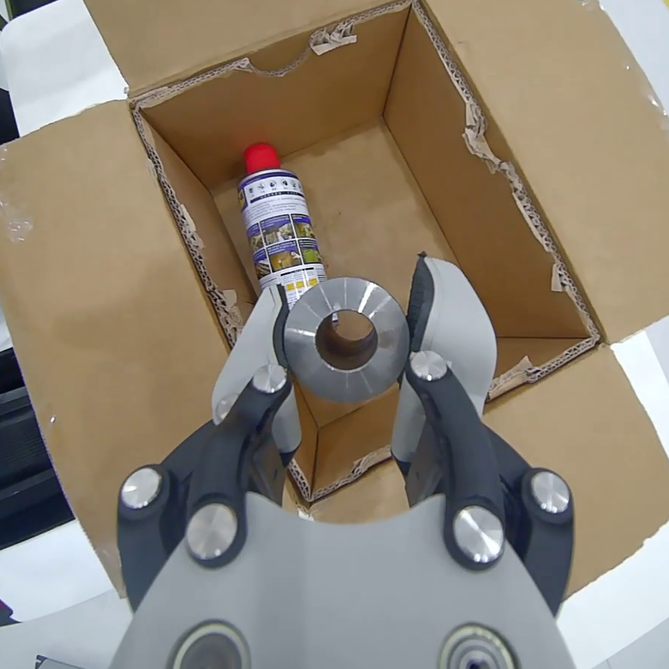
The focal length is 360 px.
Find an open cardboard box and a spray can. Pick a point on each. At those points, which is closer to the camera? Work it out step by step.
Open cardboard box: pixel (492, 93), depth ≈ 25.3 cm
Spray can: pixel (281, 220), depth ≈ 32.7 cm
Comparison: 25.3 < 32.7
Closer: open cardboard box
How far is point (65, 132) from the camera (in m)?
0.23
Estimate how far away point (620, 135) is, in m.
0.25
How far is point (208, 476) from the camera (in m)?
0.07
